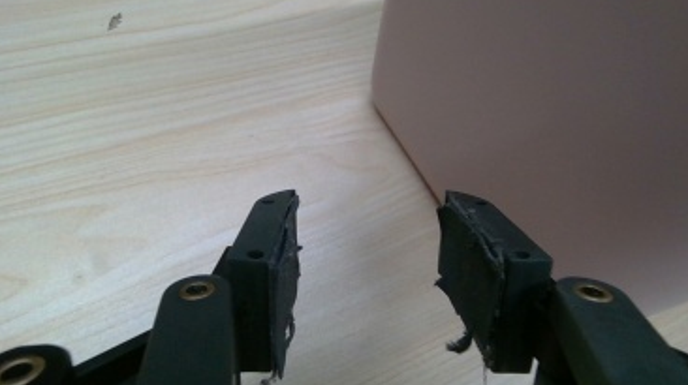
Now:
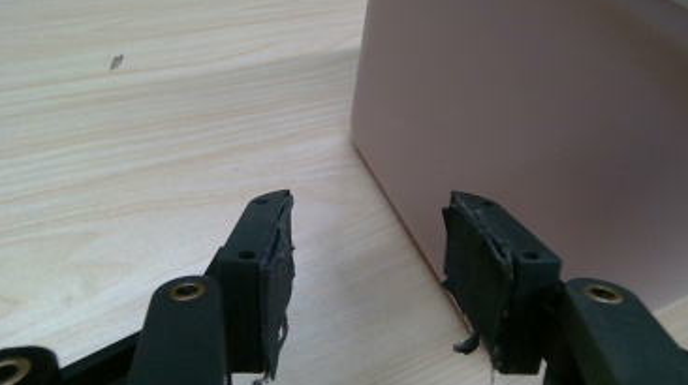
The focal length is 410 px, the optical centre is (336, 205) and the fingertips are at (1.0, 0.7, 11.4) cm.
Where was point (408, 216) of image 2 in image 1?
[436, 183]
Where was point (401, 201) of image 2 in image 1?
[427, 167]
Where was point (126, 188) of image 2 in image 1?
[133, 158]
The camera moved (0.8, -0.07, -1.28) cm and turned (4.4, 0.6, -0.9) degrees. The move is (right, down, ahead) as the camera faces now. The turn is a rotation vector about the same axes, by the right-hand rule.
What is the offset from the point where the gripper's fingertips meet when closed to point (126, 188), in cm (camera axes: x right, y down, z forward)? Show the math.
In image 1: (133, 158)
Lens distortion: small
Without the rotation = (133, 158) rotated by (-4.4, -0.6, 0.9) degrees = (129, 186)
Disparity in x = 129 - 126 = 3 px, too small to triangulate
Depth by eye ≈ 18.8 cm
Right of the camera = (x - centre x) * depth / focal length = (126 - 336) * 18.8 / 410 = -9.6 cm
Down from the camera = (y - centre y) * depth / focal length = (188 - 205) * 18.8 / 410 = -0.8 cm
From the fingertips = (right, down, depth) - fingertips = (-9.6, -0.8, 18.8) - (1.0, 0.7, 11.4) = (-10.6, -1.5, 7.4) cm
Between the fingers? no
